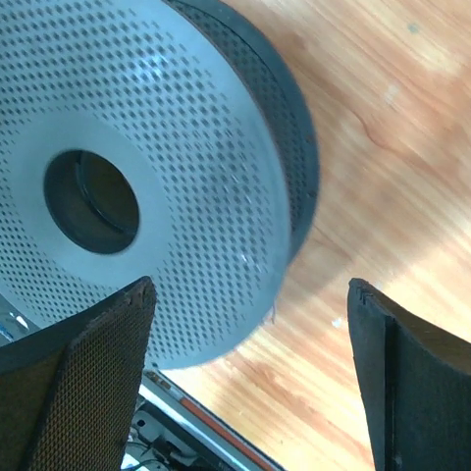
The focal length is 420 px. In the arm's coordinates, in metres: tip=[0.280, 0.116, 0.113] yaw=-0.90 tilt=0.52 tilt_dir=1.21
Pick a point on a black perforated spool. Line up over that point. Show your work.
Black perforated spool: at (146, 83)
Spot straight below the gripper: (280, 244)
Error right in the image: about -0.054 m
Error up in the image: about 0.064 m
Image right, in the arm's axes = (cos(yaw), sin(yaw)) = (cos(-0.90), sin(-0.90)) = (0.622, -0.783)
Image up, in the arm's axes = (-sin(yaw), cos(yaw)) = (0.783, 0.622)
Move = error right * image right + error up * image up = -0.054 * (0.622, -0.783) + 0.064 * (0.783, 0.622) = (0.017, 0.082) m
Target = tip + move = (0.280, 0.116) + (0.017, 0.082) = (0.297, 0.198) m
Length of the move = sqrt(0.017^2 + 0.082^2) = 0.084 m
Lined up before moving (within 0.02 m)? 0.084 >= 0.02, so no
